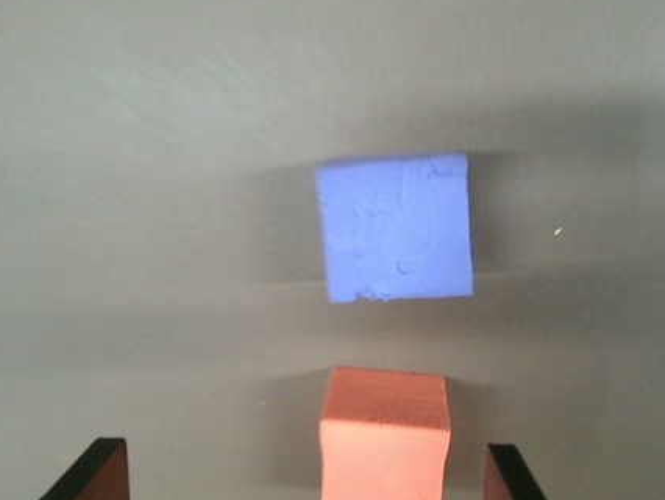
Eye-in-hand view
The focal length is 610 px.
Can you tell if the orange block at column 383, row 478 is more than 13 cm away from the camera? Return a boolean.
True
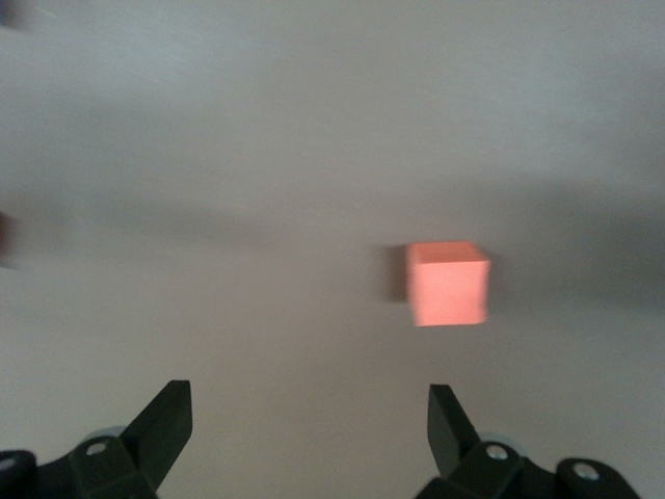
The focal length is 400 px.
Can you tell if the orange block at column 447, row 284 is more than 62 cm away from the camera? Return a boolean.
False
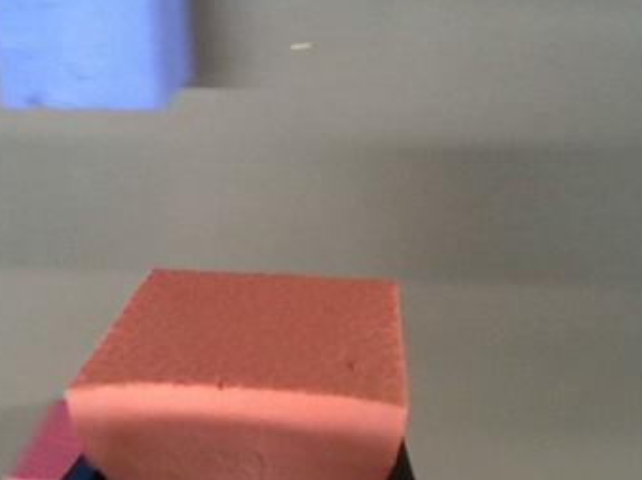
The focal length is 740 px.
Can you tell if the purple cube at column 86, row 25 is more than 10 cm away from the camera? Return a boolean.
True
